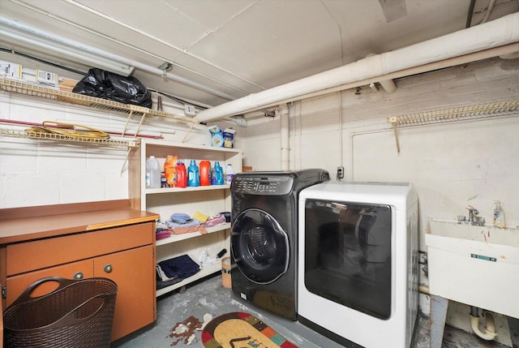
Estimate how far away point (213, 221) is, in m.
2.53
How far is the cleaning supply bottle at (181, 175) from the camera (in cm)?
224.2
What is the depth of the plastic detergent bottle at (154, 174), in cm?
212.3
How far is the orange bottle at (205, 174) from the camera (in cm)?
249.0
